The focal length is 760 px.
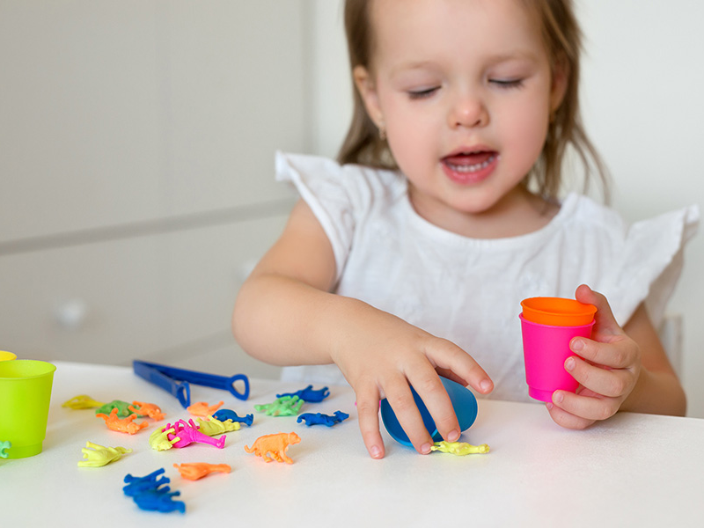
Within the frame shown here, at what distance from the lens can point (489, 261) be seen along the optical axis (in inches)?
45.8

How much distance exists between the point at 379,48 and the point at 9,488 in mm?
803

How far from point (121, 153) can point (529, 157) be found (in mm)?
999

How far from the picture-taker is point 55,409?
0.69 metres

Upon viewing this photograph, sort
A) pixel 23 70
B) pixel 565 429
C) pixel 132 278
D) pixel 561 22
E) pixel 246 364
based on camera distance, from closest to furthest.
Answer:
pixel 565 429 < pixel 561 22 < pixel 23 70 < pixel 132 278 < pixel 246 364

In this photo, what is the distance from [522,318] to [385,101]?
57cm

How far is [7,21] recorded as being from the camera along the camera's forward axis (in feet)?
4.66

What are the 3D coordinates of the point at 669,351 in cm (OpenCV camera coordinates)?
(48, 13, 113)

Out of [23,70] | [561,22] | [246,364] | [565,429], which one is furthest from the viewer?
[246,364]

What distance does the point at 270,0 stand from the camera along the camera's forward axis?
2.15m

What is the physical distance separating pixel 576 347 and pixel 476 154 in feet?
1.75

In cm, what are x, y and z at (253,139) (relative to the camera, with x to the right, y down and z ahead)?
(-28, -35, 213)

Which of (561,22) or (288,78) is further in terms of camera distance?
(288,78)

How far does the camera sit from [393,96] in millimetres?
1083

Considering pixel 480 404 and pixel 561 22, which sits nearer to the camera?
pixel 480 404

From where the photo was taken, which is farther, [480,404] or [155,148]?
[155,148]

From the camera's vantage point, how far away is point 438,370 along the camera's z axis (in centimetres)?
64

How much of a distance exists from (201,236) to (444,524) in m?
1.61

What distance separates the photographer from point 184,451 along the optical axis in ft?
1.91

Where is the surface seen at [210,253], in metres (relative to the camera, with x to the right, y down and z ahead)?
(-0.38, -0.03, 2.02)

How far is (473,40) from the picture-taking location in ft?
3.22

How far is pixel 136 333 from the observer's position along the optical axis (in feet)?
5.91

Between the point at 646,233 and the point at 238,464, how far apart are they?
838 millimetres
